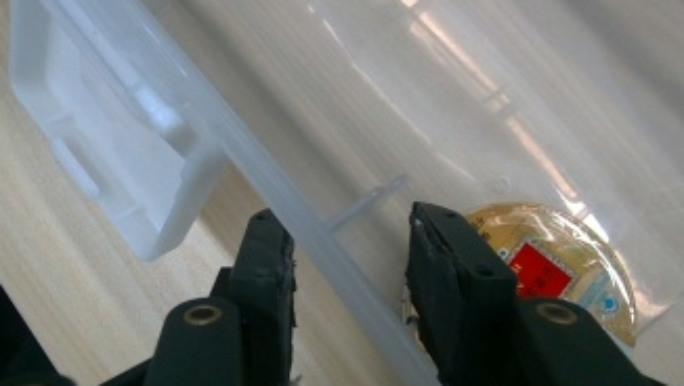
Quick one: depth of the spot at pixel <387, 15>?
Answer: 19.0cm
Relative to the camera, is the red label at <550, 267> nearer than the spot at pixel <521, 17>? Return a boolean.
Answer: true
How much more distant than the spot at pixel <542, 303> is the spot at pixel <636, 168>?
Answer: 10.5cm
